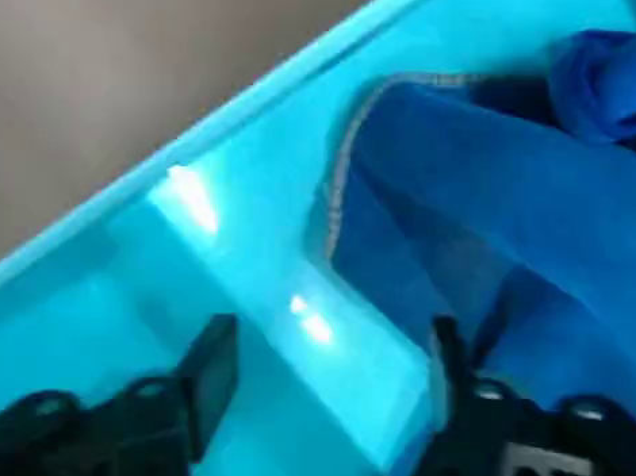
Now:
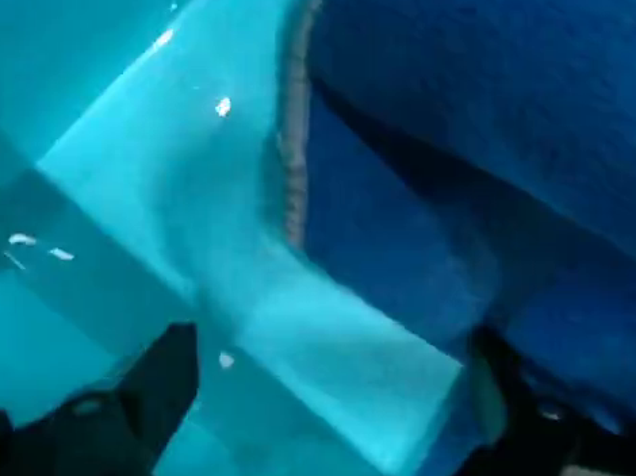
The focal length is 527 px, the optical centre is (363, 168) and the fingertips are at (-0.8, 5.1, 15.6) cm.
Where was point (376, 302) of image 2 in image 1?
[375, 299]
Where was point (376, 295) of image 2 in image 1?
[375, 295]
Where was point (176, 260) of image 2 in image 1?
[233, 268]
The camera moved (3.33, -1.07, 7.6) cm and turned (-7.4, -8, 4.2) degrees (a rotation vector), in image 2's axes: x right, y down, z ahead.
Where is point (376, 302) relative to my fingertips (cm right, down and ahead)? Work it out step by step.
Match in image 1: (375, 299)
Lens distortion: small
Corrected for the turn = (375, 299) rotated by (7.4, 8, -4.2) degrees = (455, 226)
Disparity in x = 455 - 376 = 79 px
Pixels from centre = 455 - 363 = 92 px
Depth = (focal length · move right - pixels from centre · move ahead) / disparity = (527 · 3.33 - 92 · 7.6) / 79 = (1754.91 - 699.2) / 79 = 1055.71 / 79 = 13.4 cm
Right of the camera = (x - centre x) · depth / focal length = (376 - 363) · 13.4 / 527 = 0.3 cm
Down from the camera = (y - centre y) · depth / focal length = (302 - 168) · 13.4 / 527 = 3.4 cm
Offset = (right, down, depth) - fingertips = (0.3, 3.4, 13.4) - (-0.8, 5.1, 15.6) = (1.1, -1.7, -2.2) cm
Between the fingers? no
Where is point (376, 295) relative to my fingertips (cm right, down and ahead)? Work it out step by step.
Match in image 1: (375, 295)
Lens distortion: small
Corrected for the turn = (375, 295) rotated by (7.4, 8, -4.2) degrees = (455, 222)
Disparity in x = 455 - 376 = 79 px
Pixels from centre = 455 - 363 = 92 px
Depth = (focal length · move right - pixels from centre · move ahead) / disparity = (527 · 3.33 - 92 · 7.6) / 79 = (1754.91 - 699.2) / 79 = 1055.71 / 79 = 13.4 cm
Right of the camera = (x - centre x) · depth / focal length = (376 - 363) · 13.4 / 527 = 0.3 cm
Down from the camera = (y - centre y) · depth / focal length = (295 - 168) · 13.4 / 527 = 3.2 cm
Offset = (right, down, depth) - fingertips = (0.3, 3.2, 13.4) - (-0.8, 5.1, 15.6) = (1.1, -1.9, -2.2) cm
Between the fingers? no
